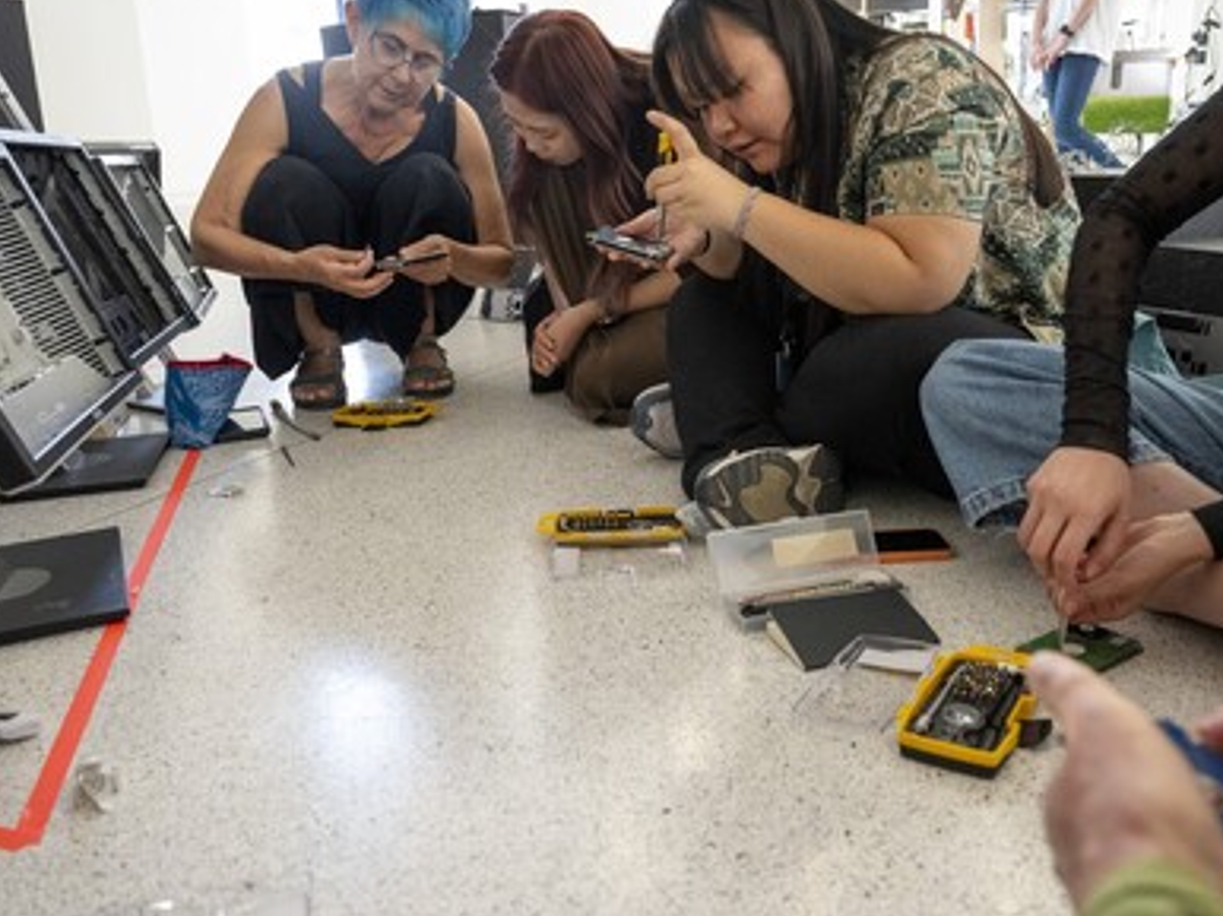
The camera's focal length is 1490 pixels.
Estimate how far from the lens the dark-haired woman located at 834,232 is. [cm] 190.9
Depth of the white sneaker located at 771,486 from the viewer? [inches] 78.7
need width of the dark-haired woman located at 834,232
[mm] 515
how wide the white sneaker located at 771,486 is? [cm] 9.4
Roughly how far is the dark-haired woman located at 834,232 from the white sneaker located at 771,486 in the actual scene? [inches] 13.7
